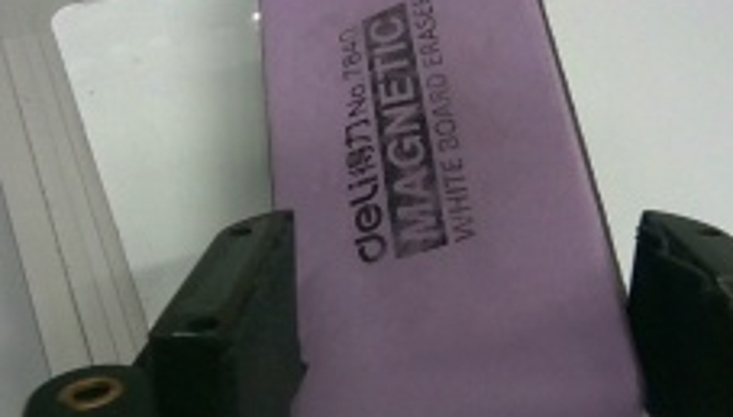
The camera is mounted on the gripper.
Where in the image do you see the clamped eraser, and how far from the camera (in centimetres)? (443,163), 10.3 cm
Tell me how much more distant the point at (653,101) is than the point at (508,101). 7.9 cm
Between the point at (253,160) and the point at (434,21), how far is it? 5.1 cm
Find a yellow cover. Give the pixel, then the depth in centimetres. not in frame
